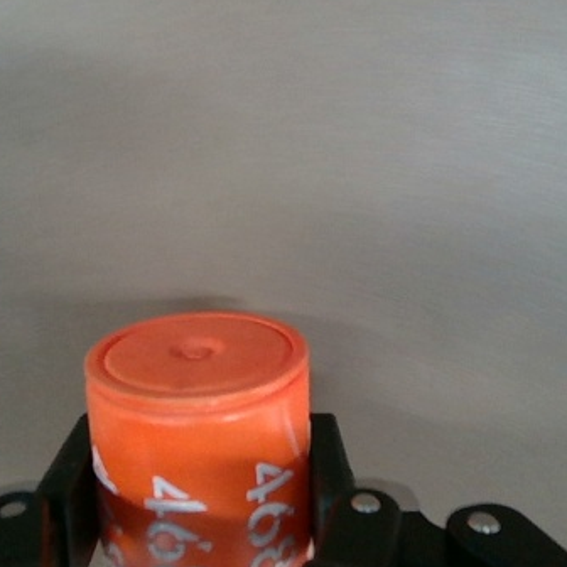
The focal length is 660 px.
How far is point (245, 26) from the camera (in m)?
0.156
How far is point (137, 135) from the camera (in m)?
0.159
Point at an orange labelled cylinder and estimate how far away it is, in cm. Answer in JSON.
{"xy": [198, 395], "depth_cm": 11.6}
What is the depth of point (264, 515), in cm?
12.3
